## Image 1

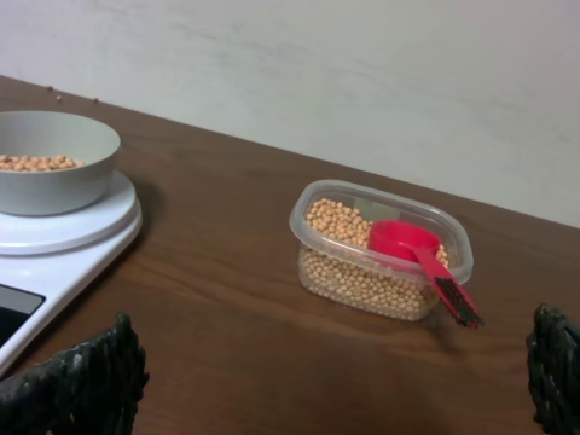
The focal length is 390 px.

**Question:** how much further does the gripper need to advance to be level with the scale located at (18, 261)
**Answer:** 0.173m

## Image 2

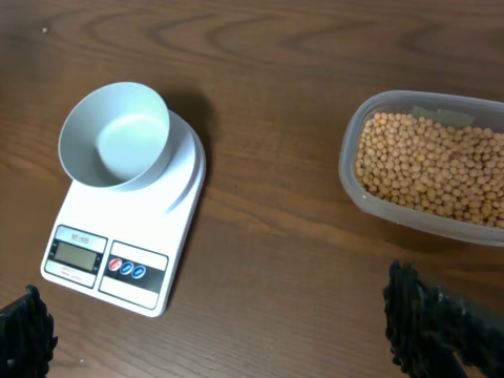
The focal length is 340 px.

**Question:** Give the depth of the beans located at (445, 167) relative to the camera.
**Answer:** 0.286m

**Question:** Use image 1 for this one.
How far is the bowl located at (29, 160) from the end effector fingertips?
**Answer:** 0.369m

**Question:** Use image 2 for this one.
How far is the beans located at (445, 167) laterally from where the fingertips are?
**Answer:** right by 0.202m

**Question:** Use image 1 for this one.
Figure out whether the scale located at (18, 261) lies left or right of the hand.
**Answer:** left

